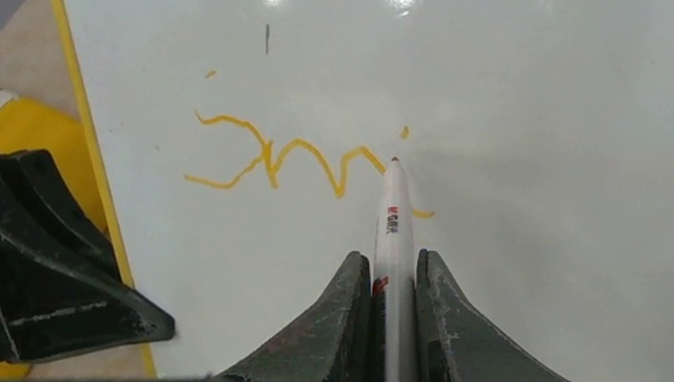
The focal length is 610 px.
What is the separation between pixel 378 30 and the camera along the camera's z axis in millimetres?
209

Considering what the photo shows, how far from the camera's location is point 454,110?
207 millimetres

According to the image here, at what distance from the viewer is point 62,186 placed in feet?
1.147

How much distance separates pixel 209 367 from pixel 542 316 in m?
0.177

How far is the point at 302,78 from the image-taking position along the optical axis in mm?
230

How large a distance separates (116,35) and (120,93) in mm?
25

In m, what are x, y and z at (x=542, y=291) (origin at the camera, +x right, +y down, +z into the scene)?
(0.076, 0.037, 0.218)

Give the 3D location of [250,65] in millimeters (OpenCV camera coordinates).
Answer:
(-32, -48, 239)

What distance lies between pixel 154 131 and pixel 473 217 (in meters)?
0.143

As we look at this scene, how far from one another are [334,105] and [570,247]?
0.327ft

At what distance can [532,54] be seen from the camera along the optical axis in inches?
7.38

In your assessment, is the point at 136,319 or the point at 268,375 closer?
the point at 268,375

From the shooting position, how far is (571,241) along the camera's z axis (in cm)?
20.5

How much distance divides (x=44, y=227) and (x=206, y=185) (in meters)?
0.116

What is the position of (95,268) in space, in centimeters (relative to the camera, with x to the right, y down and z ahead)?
(-11.8, 3.8, 32.0)

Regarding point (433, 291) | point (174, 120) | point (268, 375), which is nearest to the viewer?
point (268, 375)

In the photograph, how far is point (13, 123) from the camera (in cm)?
51.4

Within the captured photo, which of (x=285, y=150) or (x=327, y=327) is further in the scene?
(x=285, y=150)

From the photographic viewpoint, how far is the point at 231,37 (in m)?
0.238

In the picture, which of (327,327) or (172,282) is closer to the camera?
(327,327)

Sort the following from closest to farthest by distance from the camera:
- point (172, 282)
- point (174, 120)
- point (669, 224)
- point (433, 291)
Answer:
point (433, 291) < point (669, 224) < point (174, 120) < point (172, 282)

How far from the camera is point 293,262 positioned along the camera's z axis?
267 mm

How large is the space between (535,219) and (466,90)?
0.168ft
